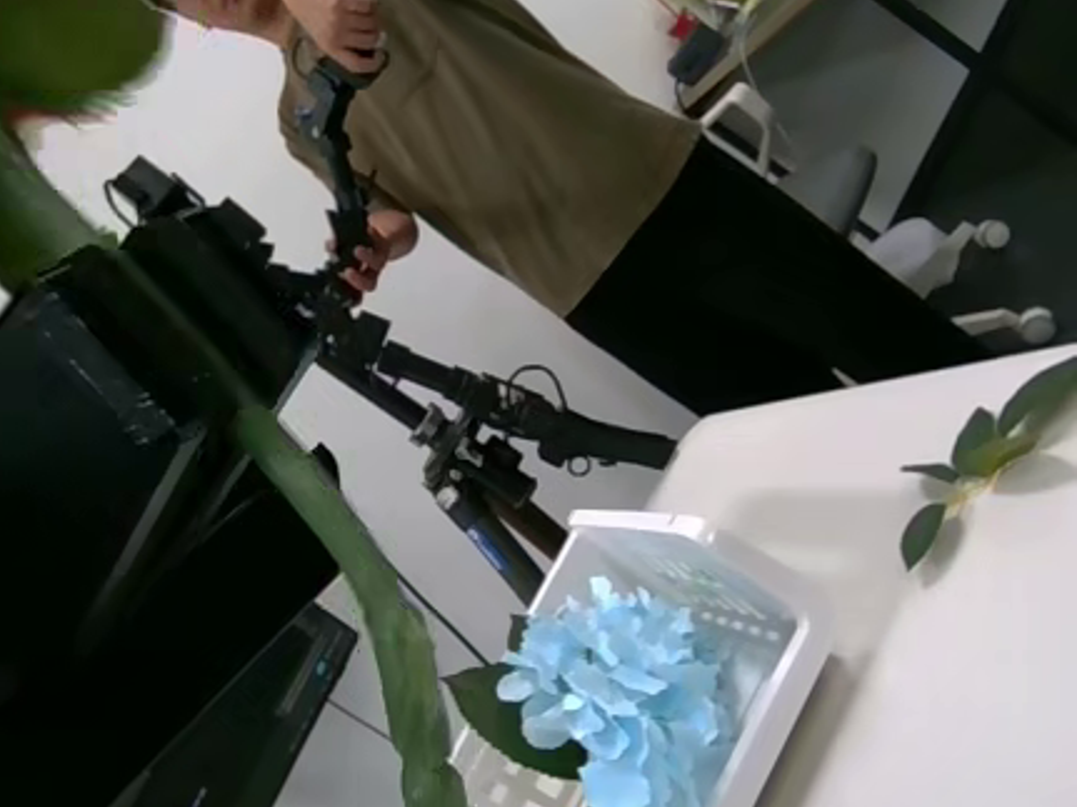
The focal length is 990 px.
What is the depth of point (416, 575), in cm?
237.5
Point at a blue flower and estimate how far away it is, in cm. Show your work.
Pixel: (653, 718)
Edges: (553, 616), (711, 786)
Apparent size = √((711 - 553)² + (786 - 616)²) = 232 px
Real size ≈ 14.3 cm
Depth = focal length × real size / apparent size = 990 × 14.3 / 232 = 61.0 cm
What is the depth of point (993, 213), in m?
2.220
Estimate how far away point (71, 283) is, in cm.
8.7
